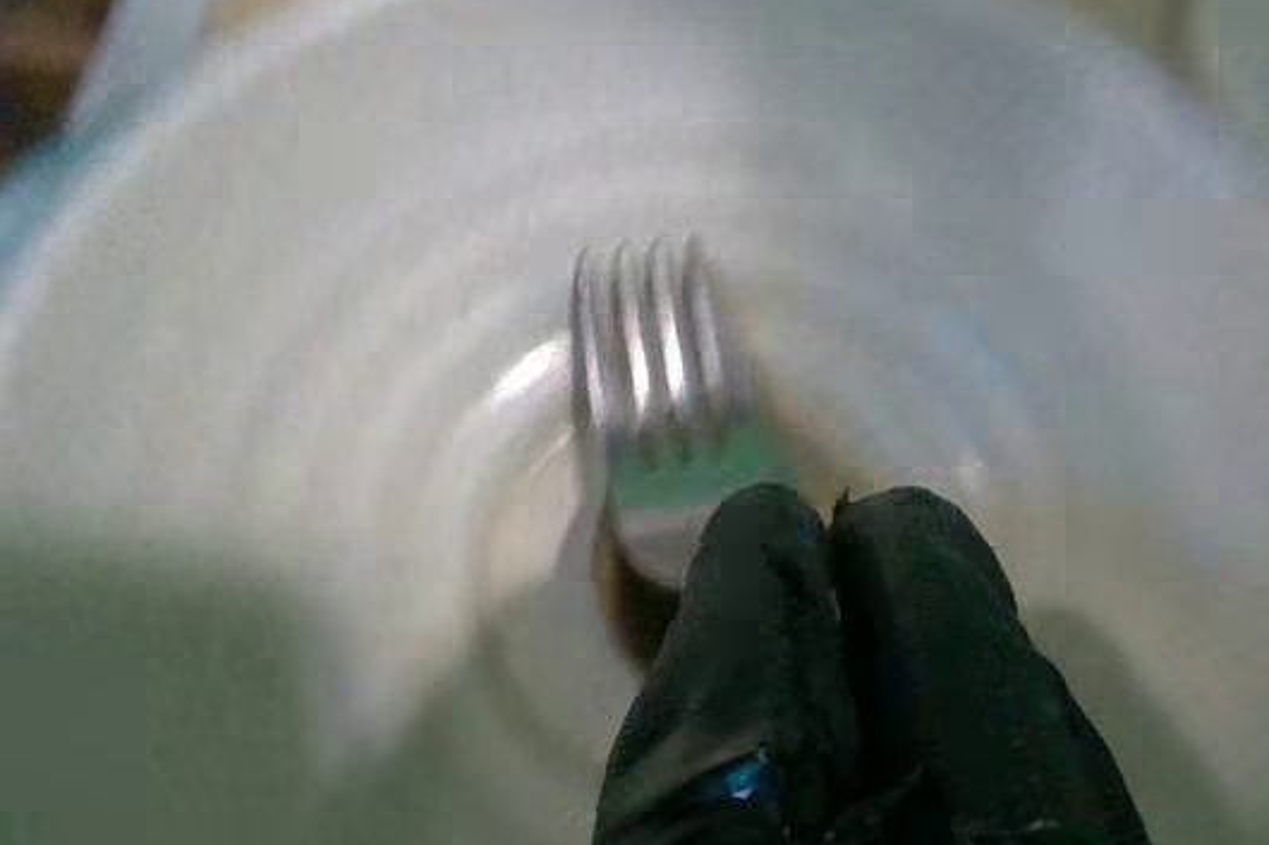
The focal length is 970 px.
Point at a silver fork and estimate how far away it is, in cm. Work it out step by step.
Pixel: (681, 436)
Endpoints: (579, 441), (748, 374)
Size in pixels = √((748 − 579)² + (441 − 374)²) = 182 px
Actual size ≈ 2.8 cm
Depth = focal length × actual size ÷ size in pixels = 970 × 2.8 ÷ 182 = 14.9 cm
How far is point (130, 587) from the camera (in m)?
0.105
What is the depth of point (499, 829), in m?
0.122
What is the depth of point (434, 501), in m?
0.137
